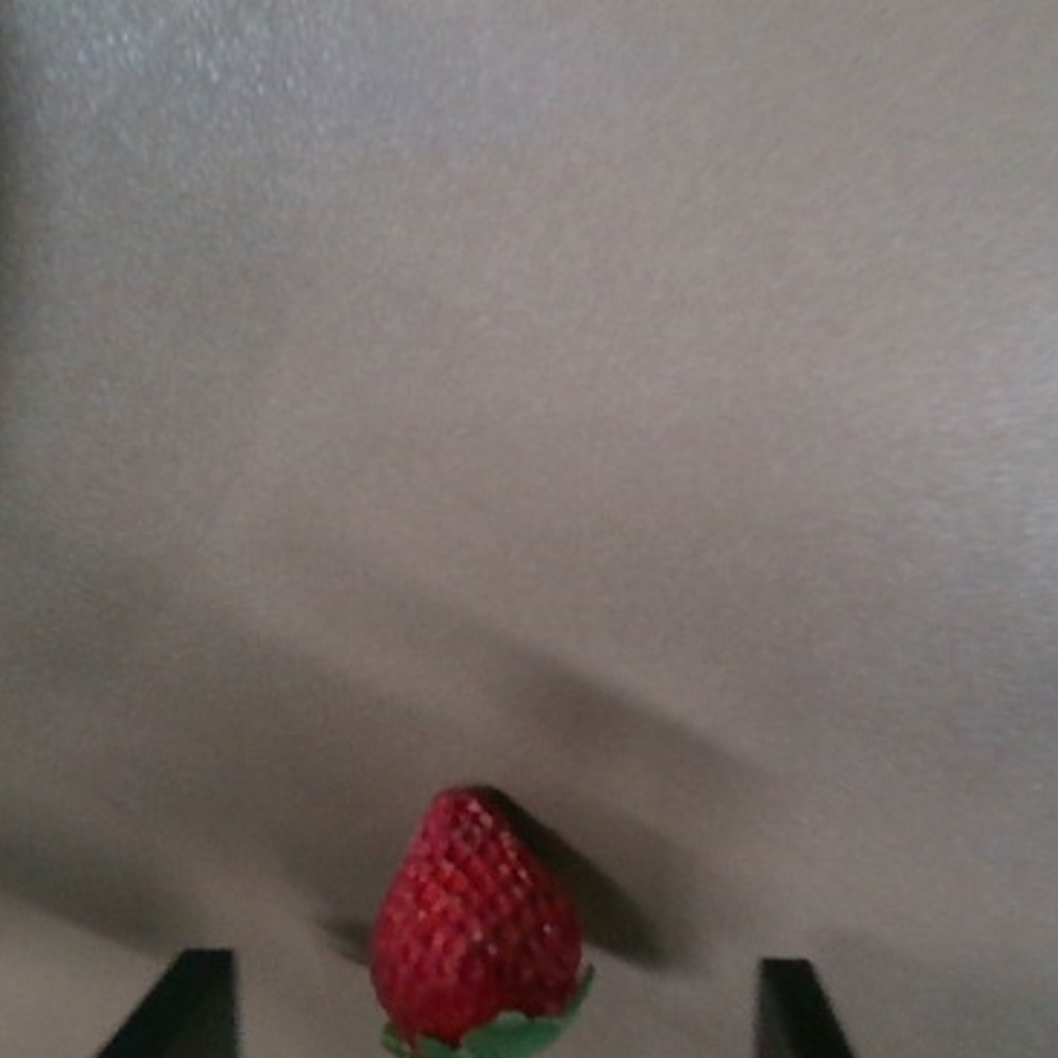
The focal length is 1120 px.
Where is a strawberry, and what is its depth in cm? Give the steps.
Pixel: (475, 929)
Edge pixels: (370, 944), (579, 913)
Apparent size = sqrt((579 - 370)^2 + (944 - 913)^2) = 211 px
Actual size: about 3.0 cm
Depth = focal length * actual size / apparent size = 1120 * 3.0 / 211 = 15.9 cm
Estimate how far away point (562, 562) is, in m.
0.155
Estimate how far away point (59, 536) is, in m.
0.155
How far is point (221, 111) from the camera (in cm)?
13.9
